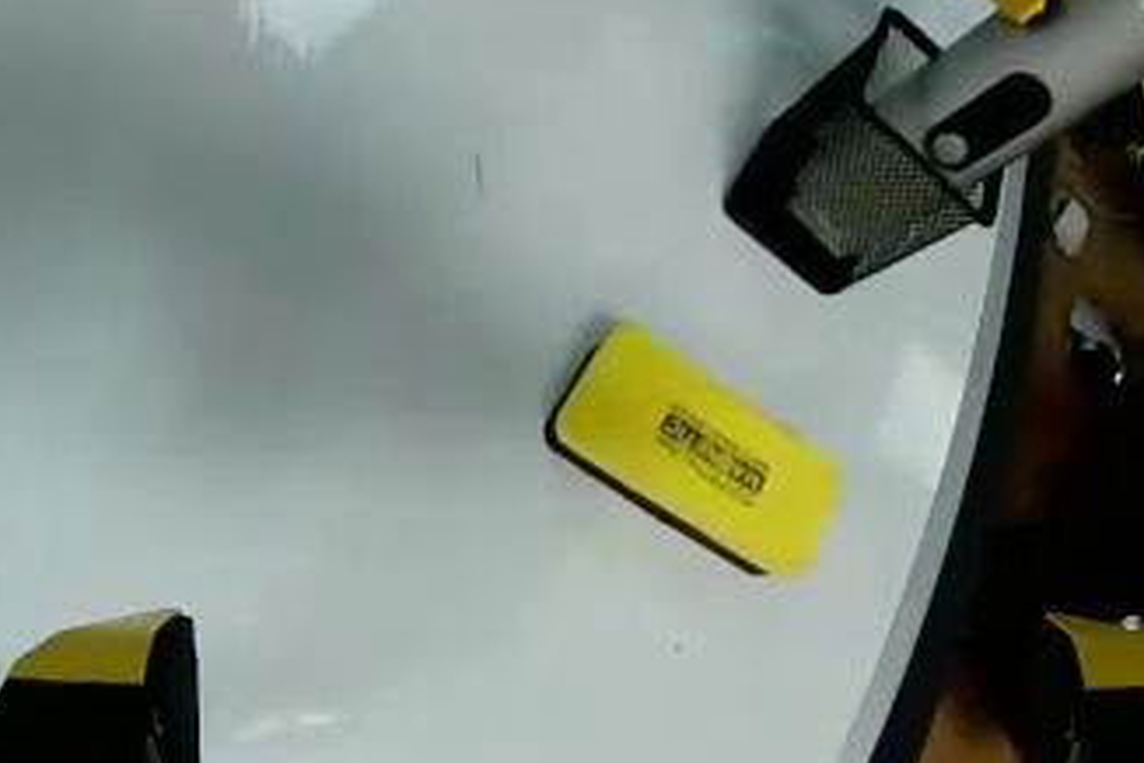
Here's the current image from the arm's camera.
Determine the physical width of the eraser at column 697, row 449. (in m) approximately 0.055 metres
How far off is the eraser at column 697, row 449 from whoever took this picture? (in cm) approximately 26.4 centimetres
